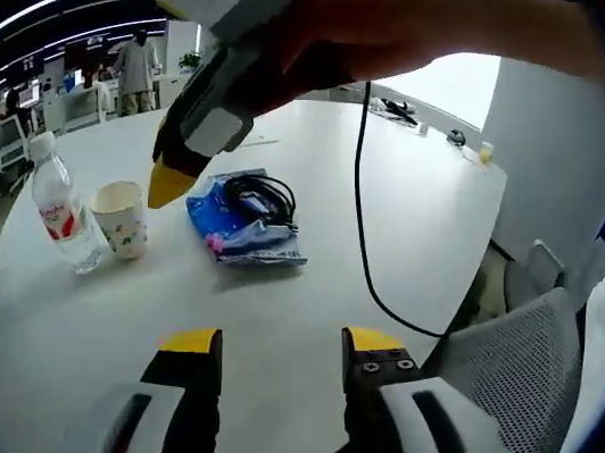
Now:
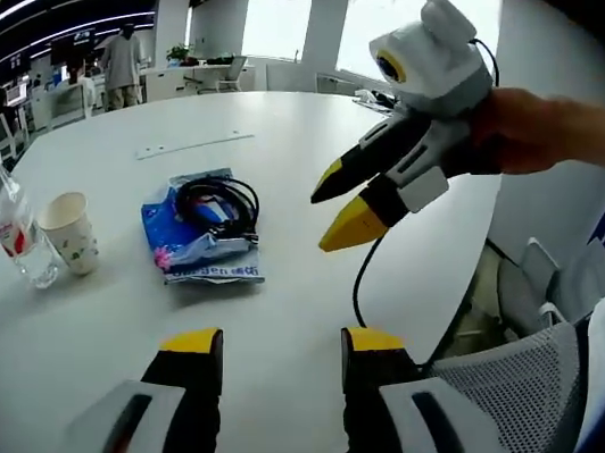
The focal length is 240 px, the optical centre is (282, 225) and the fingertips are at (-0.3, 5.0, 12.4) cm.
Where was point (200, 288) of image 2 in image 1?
[247, 270]
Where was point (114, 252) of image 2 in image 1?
[159, 240]
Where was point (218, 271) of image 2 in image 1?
[267, 254]
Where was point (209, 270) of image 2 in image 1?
[259, 253]
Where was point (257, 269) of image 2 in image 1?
[299, 253]
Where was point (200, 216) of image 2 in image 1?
[247, 207]
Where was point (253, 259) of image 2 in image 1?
[292, 245]
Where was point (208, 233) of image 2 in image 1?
[259, 220]
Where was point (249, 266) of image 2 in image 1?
[291, 250]
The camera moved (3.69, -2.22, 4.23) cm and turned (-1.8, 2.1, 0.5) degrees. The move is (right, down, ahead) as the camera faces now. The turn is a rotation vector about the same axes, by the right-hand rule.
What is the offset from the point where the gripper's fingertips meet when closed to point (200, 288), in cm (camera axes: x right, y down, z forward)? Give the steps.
In image 1: (247, 270)
Lens distortion: too large to triangulate
Estimated depth ≈ 23.5 cm
Right of the camera ≈ -8.5 cm
Down from the camera ≈ 6.7 cm
From the fingertips = (right, down, depth) - fingertips = (-8.5, 6.7, 23.5) - (-0.3, 5.0, 12.4) = (-8.2, 1.7, 11.1) cm
If I closed now, would that point be between the fingertips? no
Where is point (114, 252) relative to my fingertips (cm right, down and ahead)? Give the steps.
In image 1: (159, 240)
Lens distortion: too large to triangulate
Estimated depth ≈ 24.6 cm
Right of the camera ≈ -21.0 cm
Down from the camera ≈ 3.5 cm
From the fingertips = (right, down, depth) - fingertips = (-21.0, 3.5, 24.6) - (-0.3, 5.0, 12.4) = (-20.7, -1.5, 12.2) cm
If I closed now, would that point be between the fingertips? no
